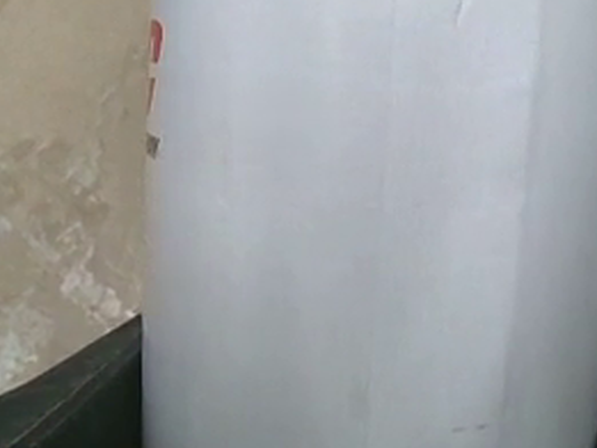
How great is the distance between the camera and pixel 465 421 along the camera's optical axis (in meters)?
0.093

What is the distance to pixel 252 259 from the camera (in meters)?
0.094

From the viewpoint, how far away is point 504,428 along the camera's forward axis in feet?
0.310

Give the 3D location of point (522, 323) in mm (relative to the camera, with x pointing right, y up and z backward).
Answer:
(24, -11, -93)

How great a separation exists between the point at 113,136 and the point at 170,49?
0.263 metres

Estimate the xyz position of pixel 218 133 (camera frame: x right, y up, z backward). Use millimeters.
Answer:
(-8, 9, -95)

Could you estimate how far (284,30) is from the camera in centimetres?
8.9

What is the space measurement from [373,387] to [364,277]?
0.038 ft

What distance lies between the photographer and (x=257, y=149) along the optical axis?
92 mm

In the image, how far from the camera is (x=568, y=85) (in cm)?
9.0

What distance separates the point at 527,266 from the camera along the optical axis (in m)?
0.092

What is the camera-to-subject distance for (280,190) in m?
0.091

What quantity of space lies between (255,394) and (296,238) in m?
0.017

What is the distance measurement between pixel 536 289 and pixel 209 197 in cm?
3.6

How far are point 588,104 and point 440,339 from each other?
0.098 ft

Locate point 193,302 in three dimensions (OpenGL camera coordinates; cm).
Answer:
(-1.1, -0.8, -10.0)

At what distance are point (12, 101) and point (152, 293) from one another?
27.4cm

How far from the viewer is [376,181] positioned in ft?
0.290
